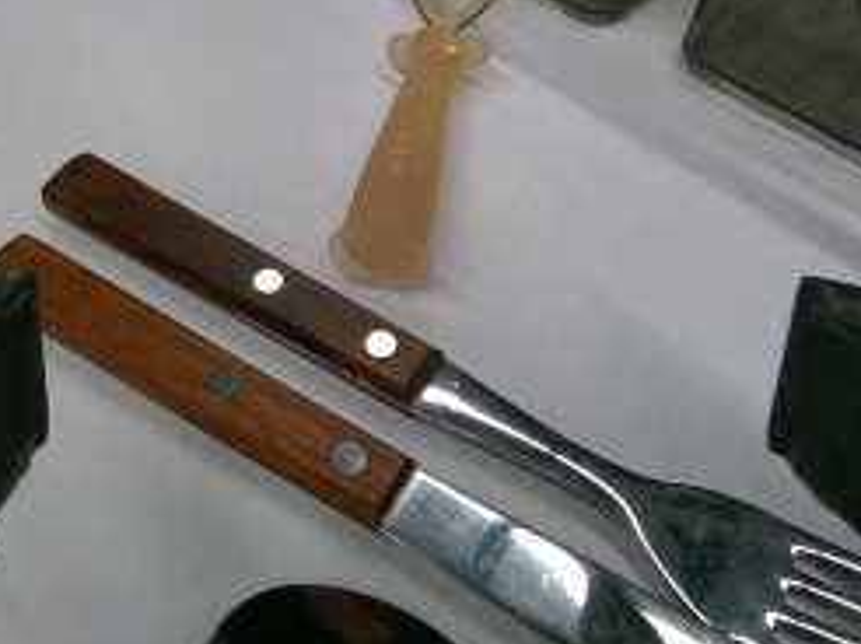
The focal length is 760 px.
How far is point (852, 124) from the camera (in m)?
0.175
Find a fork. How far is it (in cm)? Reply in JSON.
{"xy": [796, 596], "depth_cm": 11.8}
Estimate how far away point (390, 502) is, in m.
0.127
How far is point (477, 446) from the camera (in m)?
0.138
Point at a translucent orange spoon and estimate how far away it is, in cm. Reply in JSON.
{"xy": [376, 246], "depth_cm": 15.7}
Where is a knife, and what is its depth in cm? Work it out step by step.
Pixel: (593, 614)
Edge pixels: (337, 507), (377, 437)
Span in pixels = sqrt((377 - 337)^2 + (507 - 437)^2) = 81 px
Actual span: about 1.3 cm
Depth = focal length * actual span / span in pixels = 760 * 1.3 / 81 = 12.2 cm
